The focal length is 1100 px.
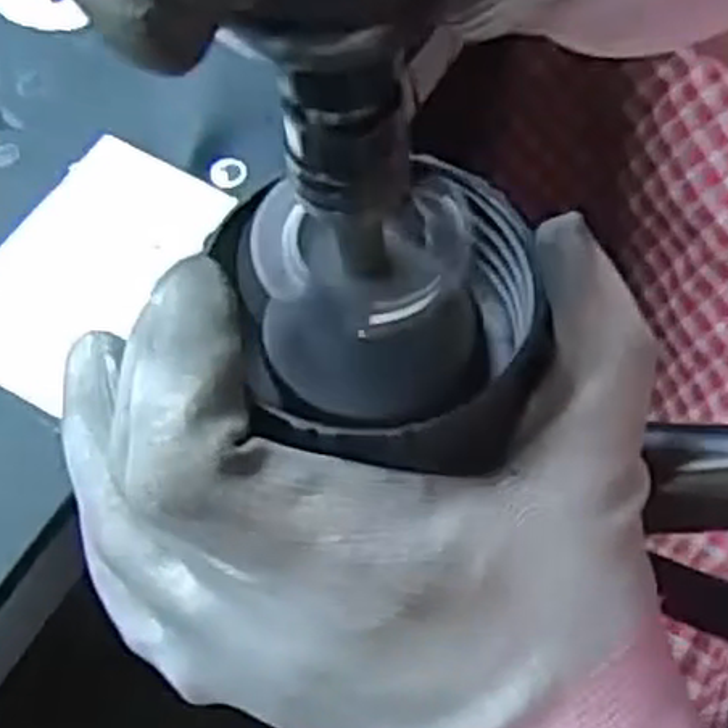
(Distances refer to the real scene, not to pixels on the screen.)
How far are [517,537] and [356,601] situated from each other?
0.034 m

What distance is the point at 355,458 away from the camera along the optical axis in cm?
19.7

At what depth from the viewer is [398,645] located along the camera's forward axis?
194 mm

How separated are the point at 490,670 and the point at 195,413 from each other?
0.236ft

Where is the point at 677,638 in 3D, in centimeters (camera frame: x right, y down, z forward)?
(7.7, 6.8, 26.6)

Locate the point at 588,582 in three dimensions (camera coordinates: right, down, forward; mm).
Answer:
(43, 42, 205)

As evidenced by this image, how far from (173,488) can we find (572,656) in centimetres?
8.2

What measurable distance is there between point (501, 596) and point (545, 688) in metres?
0.020

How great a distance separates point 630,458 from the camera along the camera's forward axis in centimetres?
21.0

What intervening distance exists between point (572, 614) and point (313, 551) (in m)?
0.054

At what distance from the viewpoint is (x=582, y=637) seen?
0.204 meters

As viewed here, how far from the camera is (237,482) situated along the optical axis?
18.0 centimetres

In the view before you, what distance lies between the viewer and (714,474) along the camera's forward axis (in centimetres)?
22.0

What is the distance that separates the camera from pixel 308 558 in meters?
0.185

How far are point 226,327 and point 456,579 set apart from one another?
60 millimetres

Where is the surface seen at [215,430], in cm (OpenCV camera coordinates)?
(-2.4, 1.1, 18.0)

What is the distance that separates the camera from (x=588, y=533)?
0.206 m

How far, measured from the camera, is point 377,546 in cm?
18.9
